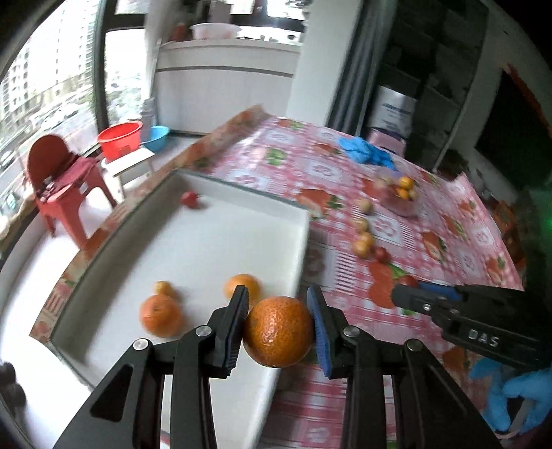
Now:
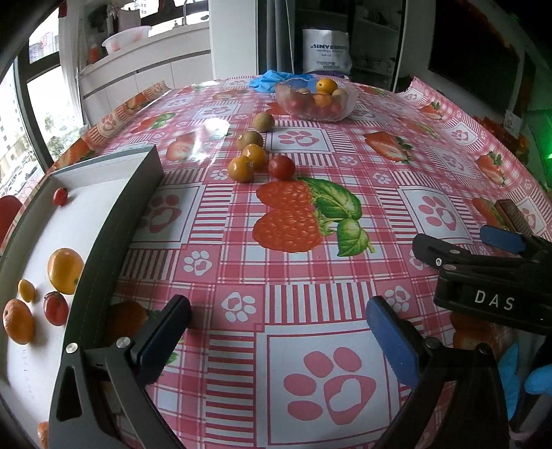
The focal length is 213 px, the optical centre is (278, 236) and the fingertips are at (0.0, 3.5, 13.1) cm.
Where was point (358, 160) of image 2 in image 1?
[415, 255]
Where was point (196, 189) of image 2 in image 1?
[331, 251]
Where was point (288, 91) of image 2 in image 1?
[384, 184]
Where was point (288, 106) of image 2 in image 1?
[381, 197]
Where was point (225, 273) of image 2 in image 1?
[355, 312]
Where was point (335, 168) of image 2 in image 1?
[403, 259]
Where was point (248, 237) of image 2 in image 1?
[365, 295]
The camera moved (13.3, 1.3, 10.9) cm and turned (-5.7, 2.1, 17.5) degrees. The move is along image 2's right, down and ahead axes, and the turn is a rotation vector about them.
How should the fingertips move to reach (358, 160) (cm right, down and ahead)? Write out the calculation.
Same point in image 1: (415, 255)
Lens distortion: too large to triangulate
Estimated depth ≈ 20.9 cm
Right of the camera ≈ 8.6 cm
Down from the camera ≈ -8.3 cm
From the fingertips = (right, down, depth) − fingertips = (8.6, -8.3, 20.9) − (0.0, 3.5, 13.1) = (8.6, -11.8, 7.8) cm
Would the fingertips close on that exact spot? no
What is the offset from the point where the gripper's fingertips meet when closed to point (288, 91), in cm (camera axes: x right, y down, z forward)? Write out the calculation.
Same point in image 1: (384, 184)
Lens distortion: too large to triangulate
Estimated depth ≈ 23.4 cm
Right of the camera ≈ 1.3 cm
Down from the camera ≈ -19.0 cm
From the fingertips = (right, down, depth) − fingertips = (1.3, -19.0, 23.4) − (0.0, 3.5, 13.1) = (1.3, -22.5, 10.3) cm
Would the fingertips close on that exact spot? no
